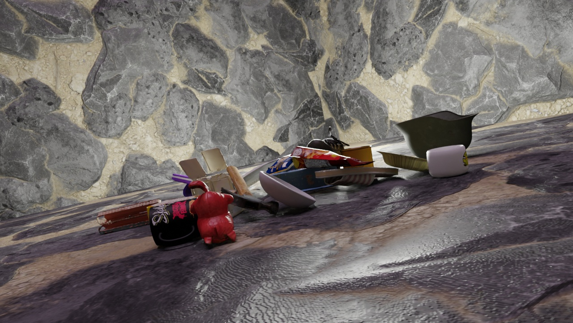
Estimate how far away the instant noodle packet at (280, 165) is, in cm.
128.4
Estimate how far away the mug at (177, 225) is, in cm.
84.7
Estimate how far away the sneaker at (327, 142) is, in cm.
138.0
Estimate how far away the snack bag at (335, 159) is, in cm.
113.4
